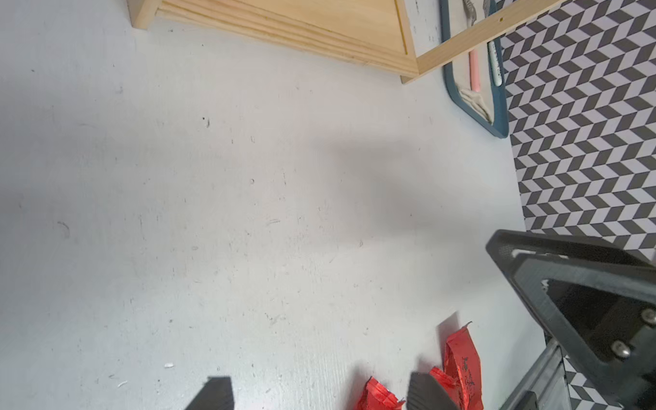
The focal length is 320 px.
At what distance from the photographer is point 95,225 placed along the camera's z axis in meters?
0.163

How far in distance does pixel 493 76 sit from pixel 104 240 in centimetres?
67.2

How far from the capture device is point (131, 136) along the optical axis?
0.181 metres

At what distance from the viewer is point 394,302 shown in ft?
1.109

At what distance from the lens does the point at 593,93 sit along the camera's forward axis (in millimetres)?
646

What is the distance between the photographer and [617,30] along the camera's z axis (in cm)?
61.9

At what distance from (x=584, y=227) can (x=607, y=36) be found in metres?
0.333

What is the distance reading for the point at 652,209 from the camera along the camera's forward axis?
1.966 ft

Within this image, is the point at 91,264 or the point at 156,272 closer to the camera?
the point at 91,264

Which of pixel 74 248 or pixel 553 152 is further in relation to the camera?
pixel 553 152

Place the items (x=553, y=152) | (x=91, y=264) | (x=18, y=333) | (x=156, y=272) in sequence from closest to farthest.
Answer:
(x=18, y=333) < (x=91, y=264) < (x=156, y=272) < (x=553, y=152)

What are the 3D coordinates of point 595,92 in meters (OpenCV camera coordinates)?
(0.498, -0.200, 0.643)

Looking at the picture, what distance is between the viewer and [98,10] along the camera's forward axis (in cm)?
17.7

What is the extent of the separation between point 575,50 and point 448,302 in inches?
22.41

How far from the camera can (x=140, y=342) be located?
6.75 inches

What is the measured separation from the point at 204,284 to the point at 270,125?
0.125 meters

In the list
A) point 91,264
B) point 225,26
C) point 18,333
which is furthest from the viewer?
point 225,26

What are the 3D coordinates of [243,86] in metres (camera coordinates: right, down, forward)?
(-0.064, -0.085, 0.243)

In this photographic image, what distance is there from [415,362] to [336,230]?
0.163m

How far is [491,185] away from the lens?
574 mm

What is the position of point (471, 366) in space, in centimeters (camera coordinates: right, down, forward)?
(16.3, 17.4, 39.1)

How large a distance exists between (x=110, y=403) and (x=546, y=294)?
9.01 inches

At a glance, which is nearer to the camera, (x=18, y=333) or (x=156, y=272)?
(x=18, y=333)
